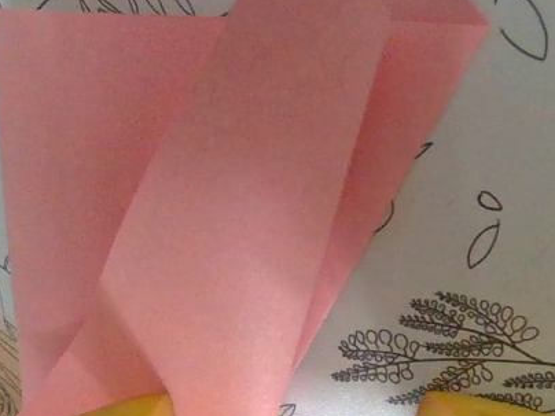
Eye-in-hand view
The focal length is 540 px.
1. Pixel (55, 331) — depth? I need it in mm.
110
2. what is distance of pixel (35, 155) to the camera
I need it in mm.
101
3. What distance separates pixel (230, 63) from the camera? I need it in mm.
79
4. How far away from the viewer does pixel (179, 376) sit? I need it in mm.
93
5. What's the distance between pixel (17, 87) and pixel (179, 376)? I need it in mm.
60
